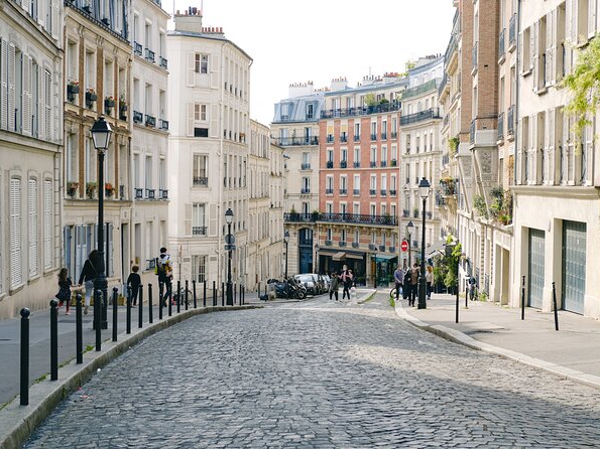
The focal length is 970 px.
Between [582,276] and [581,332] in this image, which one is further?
[582,276]

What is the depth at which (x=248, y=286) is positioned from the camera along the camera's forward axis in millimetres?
67261

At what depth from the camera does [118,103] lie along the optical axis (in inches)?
1466

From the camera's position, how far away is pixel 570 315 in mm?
23089

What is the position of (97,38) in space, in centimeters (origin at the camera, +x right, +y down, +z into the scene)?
(-709, -651, 3396)

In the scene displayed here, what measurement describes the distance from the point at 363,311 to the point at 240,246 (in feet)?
112

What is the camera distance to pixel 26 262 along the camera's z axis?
22.4m

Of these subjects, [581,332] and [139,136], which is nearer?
[581,332]

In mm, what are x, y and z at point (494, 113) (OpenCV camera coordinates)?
(7438, -4259, 37071)

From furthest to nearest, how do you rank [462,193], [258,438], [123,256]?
[462,193]
[123,256]
[258,438]

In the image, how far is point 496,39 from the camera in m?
37.2

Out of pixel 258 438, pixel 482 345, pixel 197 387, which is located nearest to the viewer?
pixel 258 438

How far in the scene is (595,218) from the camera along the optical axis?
69.7ft

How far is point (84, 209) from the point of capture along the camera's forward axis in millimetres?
32523

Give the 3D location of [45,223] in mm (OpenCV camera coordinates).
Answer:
(-6591, -13, 25193)

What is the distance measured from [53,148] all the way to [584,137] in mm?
13323

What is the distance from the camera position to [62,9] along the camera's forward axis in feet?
90.4

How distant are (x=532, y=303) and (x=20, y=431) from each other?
2231 centimetres

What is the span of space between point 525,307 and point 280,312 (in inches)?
289

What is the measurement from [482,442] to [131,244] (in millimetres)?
31860

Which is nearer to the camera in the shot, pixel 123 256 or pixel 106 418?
pixel 106 418

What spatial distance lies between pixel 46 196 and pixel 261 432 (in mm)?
17911

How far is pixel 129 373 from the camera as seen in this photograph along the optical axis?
12.5m
